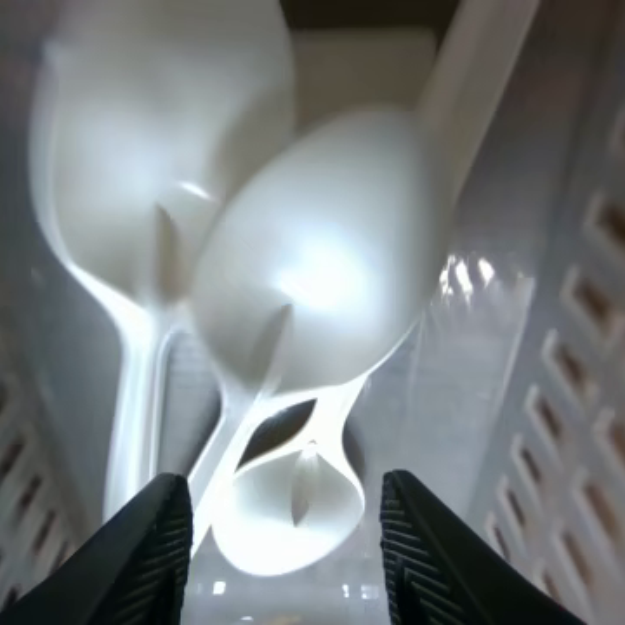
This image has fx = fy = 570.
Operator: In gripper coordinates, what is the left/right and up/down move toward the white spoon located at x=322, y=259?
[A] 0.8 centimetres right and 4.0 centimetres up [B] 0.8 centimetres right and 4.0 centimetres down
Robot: [A]
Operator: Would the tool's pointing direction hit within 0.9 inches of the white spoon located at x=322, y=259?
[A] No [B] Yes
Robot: [A]
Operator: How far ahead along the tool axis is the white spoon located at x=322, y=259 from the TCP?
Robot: 1.6 centimetres
